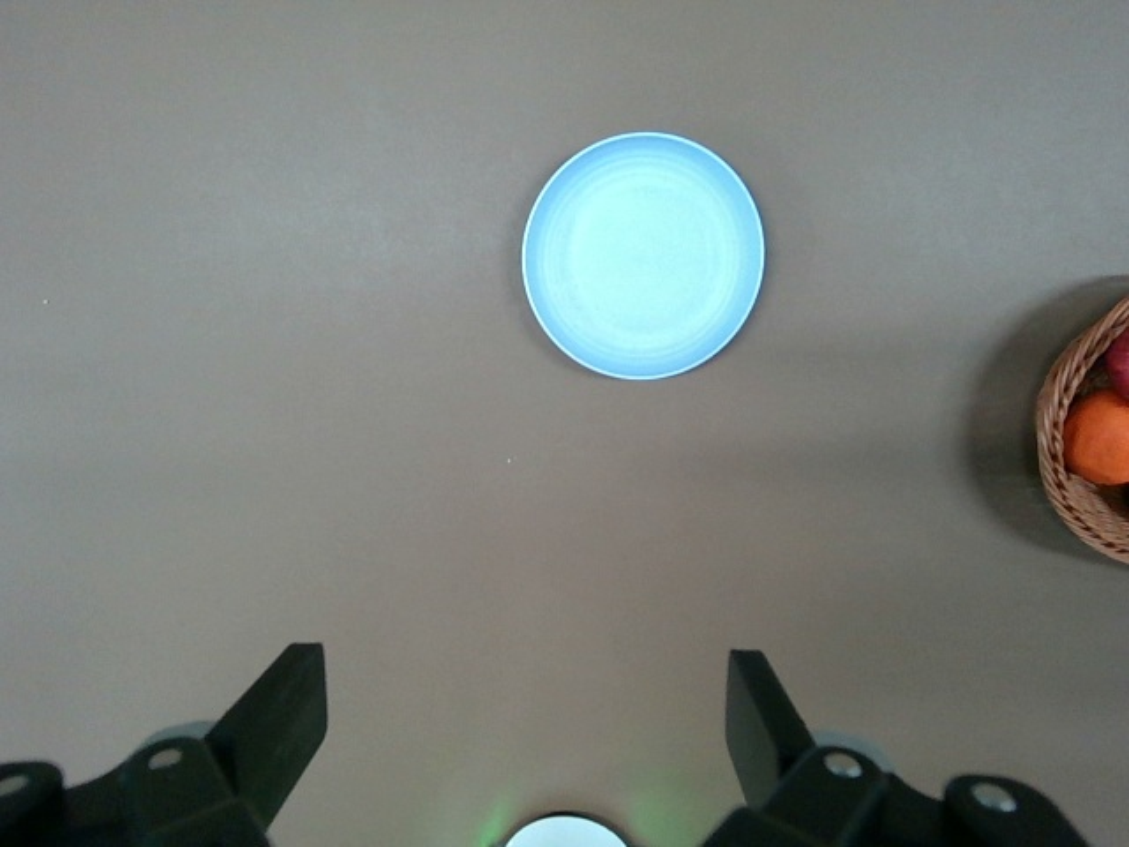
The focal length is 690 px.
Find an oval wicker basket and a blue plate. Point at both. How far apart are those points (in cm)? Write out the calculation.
Oval wicker basket: pixel (1096, 512), depth ≈ 56.8 cm
Blue plate: pixel (644, 233), depth ≈ 57.6 cm
Gap across the image ≈ 44.5 cm
Depth gap = 57.6 − 56.8 = 0.8 cm
Straight-line distance = √(gap across the image² + depth gap²) = √(44.5² + 0.8²) = 44.5 cm
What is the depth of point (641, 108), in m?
0.559
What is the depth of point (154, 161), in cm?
59.2
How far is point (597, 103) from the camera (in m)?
0.560
